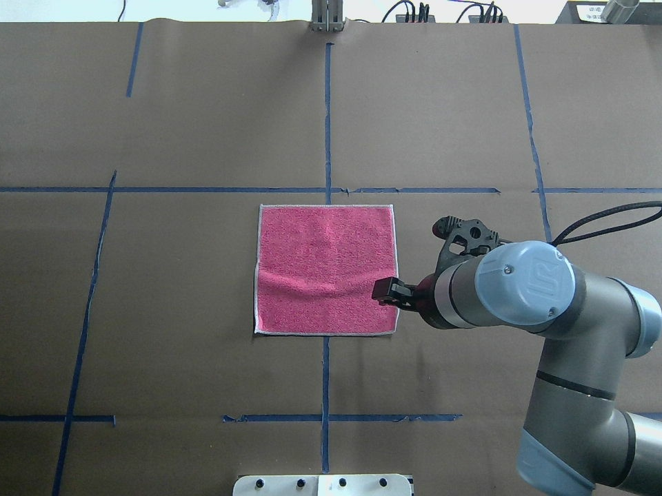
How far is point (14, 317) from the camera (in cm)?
80.4
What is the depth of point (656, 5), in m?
1.116
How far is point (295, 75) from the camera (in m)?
0.988
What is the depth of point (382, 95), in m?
0.976
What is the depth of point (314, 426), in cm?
75.3
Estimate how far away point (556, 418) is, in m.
0.466
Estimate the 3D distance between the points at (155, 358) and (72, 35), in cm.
72.7
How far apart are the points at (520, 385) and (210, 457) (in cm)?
50.0
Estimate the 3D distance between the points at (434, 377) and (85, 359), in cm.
56.9
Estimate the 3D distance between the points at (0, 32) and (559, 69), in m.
1.179
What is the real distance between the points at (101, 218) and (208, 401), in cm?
38.5
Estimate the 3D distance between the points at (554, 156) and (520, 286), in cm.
60.5
